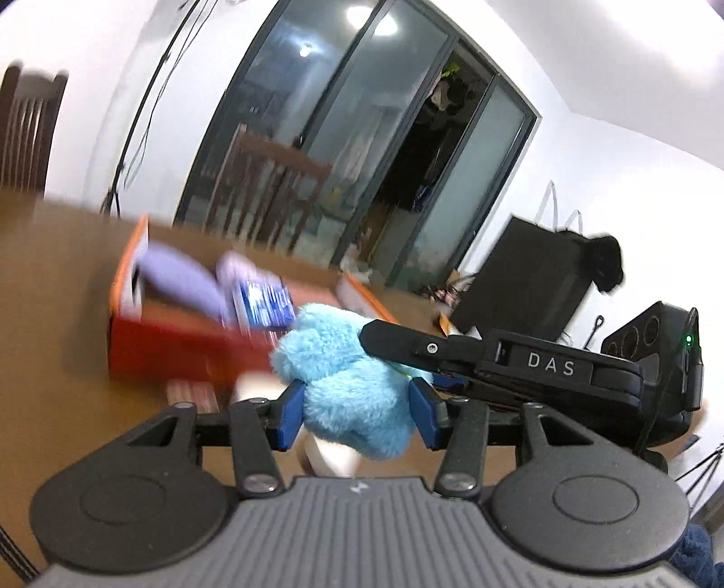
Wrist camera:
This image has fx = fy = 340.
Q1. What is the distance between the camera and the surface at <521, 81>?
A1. 6.9 feet

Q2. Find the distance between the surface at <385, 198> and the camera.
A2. 8.8 feet

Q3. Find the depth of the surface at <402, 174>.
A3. 8.4 feet

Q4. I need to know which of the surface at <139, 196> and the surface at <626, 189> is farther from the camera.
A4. The surface at <626, 189>

